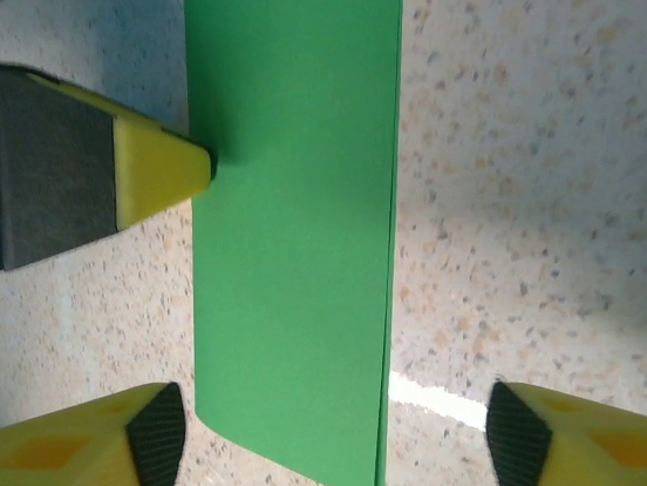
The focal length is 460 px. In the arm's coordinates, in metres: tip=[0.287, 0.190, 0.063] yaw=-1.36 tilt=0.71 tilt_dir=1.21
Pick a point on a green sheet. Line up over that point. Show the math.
Green sheet: pixel (294, 27)
Spot straight below the gripper: (443, 334)
Offset right in the picture: about -0.053 m
Offset up in the picture: about 0.099 m
Picture right, in the arm's axes = (cos(yaw), sin(yaw)) = (cos(-1.36), sin(-1.36)) = (0.209, -0.978)
Picture up, in the arm's axes = (-sin(yaw), cos(yaw)) = (0.978, 0.209)
Move = offset right * picture right + offset up * picture up = -0.053 * (0.209, -0.978) + 0.099 * (0.978, 0.209) = (0.086, 0.073) m
New position = tip + move = (0.287, 0.190) + (0.086, 0.073) = (0.373, 0.263) m
Length of the move = sqrt(0.086^2 + 0.073^2) = 0.113 m
Lined up already (within 0.02 m)? 0.113 >= 0.02, so no
